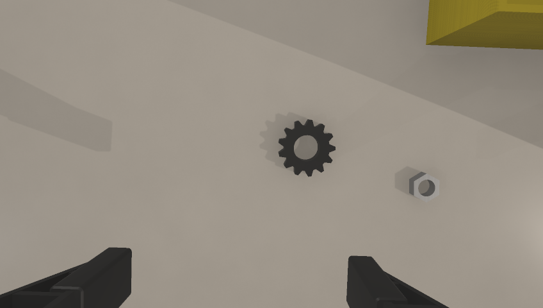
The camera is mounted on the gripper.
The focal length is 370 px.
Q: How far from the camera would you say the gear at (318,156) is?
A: I'd estimate 22.8 centimeters.
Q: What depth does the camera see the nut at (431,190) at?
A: Its depth is about 23.6 centimeters.
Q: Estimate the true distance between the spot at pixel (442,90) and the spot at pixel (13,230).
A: approx 29.3 centimeters
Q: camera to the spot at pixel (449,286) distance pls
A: 24.7 centimeters or so.
